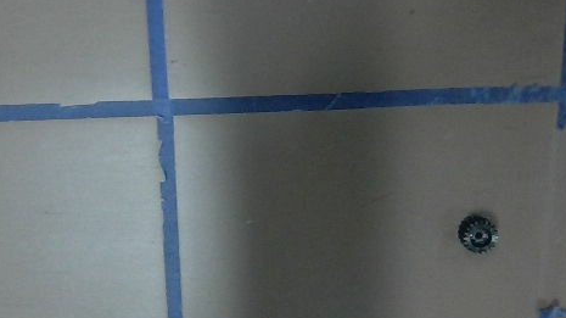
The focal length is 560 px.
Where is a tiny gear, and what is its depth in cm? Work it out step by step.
Location: (477, 233)
Endpoints: (463, 219), (492, 247)
Apparent size = √((492 − 463)² + (247 − 219)²) = 40 px
Actual size ≈ 2.6 cm
Depth = focal length × actual size / apparent size = 560 × 2.6 / 40 = 36.4 cm
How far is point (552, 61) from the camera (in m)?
0.335
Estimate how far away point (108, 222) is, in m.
0.363
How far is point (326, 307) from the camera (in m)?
0.371
